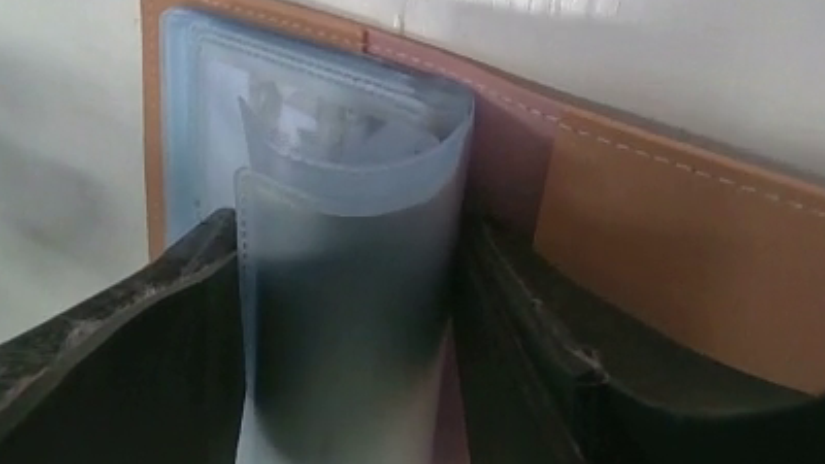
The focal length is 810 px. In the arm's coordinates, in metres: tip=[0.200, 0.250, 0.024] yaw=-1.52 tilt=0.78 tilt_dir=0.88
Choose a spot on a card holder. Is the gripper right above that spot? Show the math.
Card holder: pixel (366, 227)
Where the gripper would land: (406, 200)
Gap right in the image ≈ 0.020 m, ignoring height (the point only appears left of the landing spot because of the viewpoint)
Gap up in the image ≈ 0.017 m, ignoring height (the point only appears below the landing spot because of the viewpoint)
Image right, in the arm's axes = (cos(yaw), sin(yaw)) = (cos(-1.52), sin(-1.52)) = (0.051, -0.999)
Image up, in the arm's axes = (-sin(yaw), cos(yaw)) = (0.999, 0.051)
Move = gap right · image right + gap up · image up = 0.020 · (0.051, -0.999) + 0.017 · (0.999, 0.051) = (0.018, -0.019) m
Target = tip + move = (0.200, 0.250) + (0.018, -0.019) = (0.218, 0.231) m
Length of the move = √(0.018² + (-0.019)²) = 0.026 m
Lined up (within 0.02 m)? 0.026 ≥ 0.02, so no
